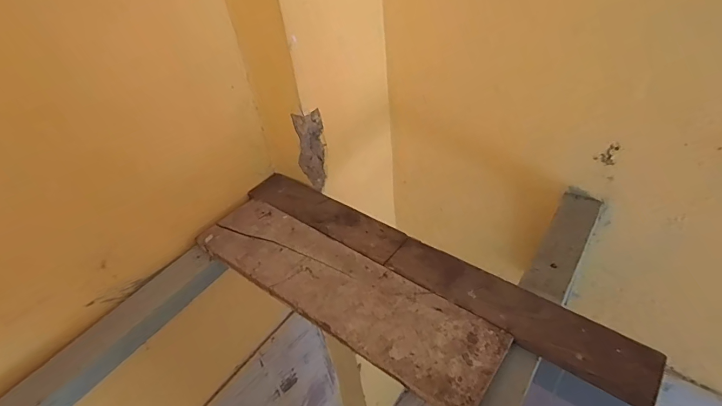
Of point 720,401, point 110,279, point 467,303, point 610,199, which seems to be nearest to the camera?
point 467,303

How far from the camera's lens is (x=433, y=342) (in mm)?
479

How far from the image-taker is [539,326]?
47.8 cm

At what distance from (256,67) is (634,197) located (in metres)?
0.64

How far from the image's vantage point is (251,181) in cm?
74.5

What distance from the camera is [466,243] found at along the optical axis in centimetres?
87.7

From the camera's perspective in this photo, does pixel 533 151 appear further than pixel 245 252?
Yes

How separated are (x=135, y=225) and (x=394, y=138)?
0.51 meters

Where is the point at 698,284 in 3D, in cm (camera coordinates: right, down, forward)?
(56.5, 13.7, 63.8)

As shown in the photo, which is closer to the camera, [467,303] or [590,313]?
[467,303]

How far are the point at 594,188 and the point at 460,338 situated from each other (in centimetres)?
37.2

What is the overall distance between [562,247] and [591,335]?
165 mm

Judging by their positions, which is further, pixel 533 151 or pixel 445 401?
pixel 533 151

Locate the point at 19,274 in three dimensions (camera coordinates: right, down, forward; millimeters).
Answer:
(-395, 83, 491)

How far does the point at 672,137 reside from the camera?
54.2 centimetres

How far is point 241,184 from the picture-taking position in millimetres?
737

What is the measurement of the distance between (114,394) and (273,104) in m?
0.62

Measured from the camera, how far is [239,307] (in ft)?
3.08

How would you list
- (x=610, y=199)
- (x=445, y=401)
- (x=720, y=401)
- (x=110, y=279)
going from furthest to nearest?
(x=720, y=401) > (x=610, y=199) > (x=110, y=279) > (x=445, y=401)

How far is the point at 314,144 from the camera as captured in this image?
695 mm

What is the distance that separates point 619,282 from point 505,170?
295 mm

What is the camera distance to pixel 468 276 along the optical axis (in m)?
0.55

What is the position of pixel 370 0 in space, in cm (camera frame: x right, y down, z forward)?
(1.9, -35.4, 70.7)
